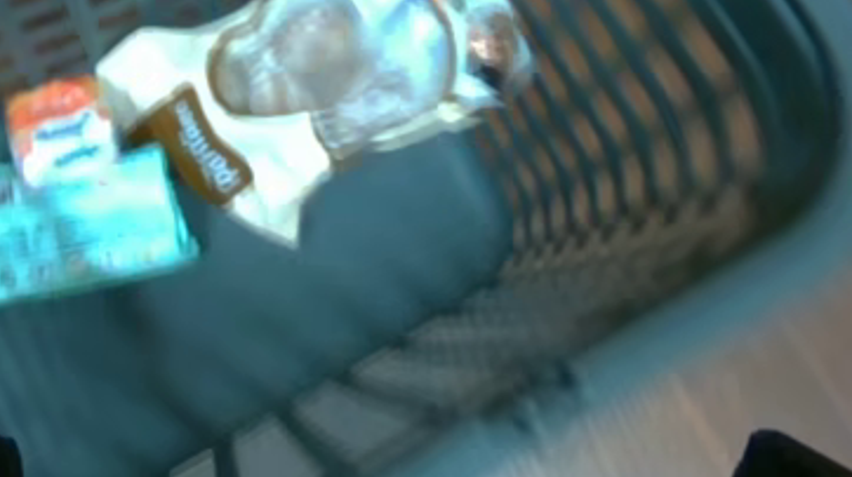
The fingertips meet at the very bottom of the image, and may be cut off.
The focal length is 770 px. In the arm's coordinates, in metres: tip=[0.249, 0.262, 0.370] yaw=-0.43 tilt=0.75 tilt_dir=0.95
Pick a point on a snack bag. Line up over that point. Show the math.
Snack bag: pixel (358, 62)
Going straight down, the gripper lands at: (250, 426)
Gap right in the image ≈ 0.043 m
Gap up in the image ≈ 0.185 m
Image right, in the arm's axes = (cos(yaw), sin(yaw)) = (cos(-0.43), sin(-0.43)) = (0.909, -0.417)
Image up, in the arm's axes = (-sin(yaw), cos(yaw)) = (0.417, 0.909)
Move = gap right · image right + gap up · image up = 0.043 · (0.909, -0.417) + 0.185 · (0.417, 0.909) = (0.116, 0.150) m
Goal = tip + move = (0.249, 0.262) + (0.116, 0.150) = (0.365, 0.412) m
Distance to move = √(0.116² + 0.150²) = 0.190 m
Lined up before the move (within 0.02 m)? 0.190 ≥ 0.02, so no
